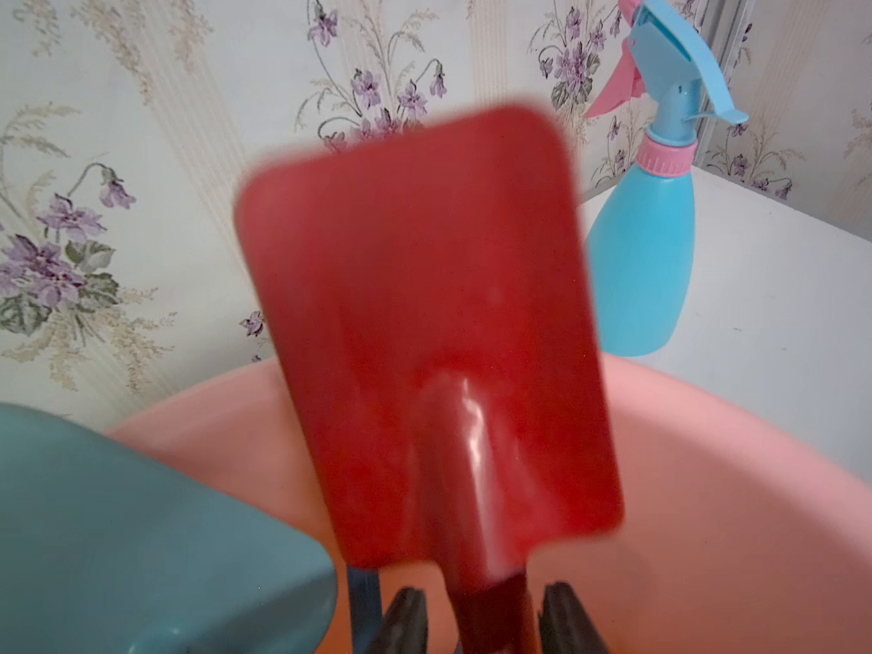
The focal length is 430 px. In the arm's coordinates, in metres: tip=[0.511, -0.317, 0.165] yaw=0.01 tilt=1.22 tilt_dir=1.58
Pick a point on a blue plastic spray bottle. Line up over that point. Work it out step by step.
Blue plastic spray bottle: pixel (641, 239)
Where the gripper would land: (486, 603)
Offset right in the image ≈ 0.098 m
Offset up in the image ≈ 0.207 m
Image right, in the arm's axes = (cos(yaw), sin(yaw)) = (cos(0.01), sin(0.01)) = (1.000, 0.010)
Image up, in the arm's axes = (-sin(yaw), cos(yaw)) = (-0.010, 1.000)
Move = offset right × image right + offset up × image up = 0.098 × (1.000, 0.010) + 0.207 × (-0.010, 1.000) = (0.096, 0.208) m
Goal = tip + move = (0.511, -0.317) + (0.096, 0.208) = (0.607, -0.109) m
Length of the move = √(0.096² + 0.208²) = 0.229 m
Lined up already (within 0.02 m)? 0.229 ≥ 0.02, so no
